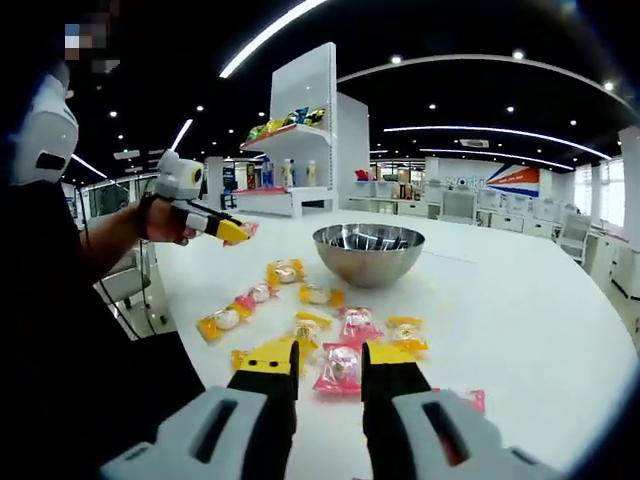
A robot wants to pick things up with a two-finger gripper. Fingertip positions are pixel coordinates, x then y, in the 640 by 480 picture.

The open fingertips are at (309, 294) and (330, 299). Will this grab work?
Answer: No

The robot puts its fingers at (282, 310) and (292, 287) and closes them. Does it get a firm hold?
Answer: No

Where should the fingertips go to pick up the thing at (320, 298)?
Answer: [[298, 290], [341, 305]]

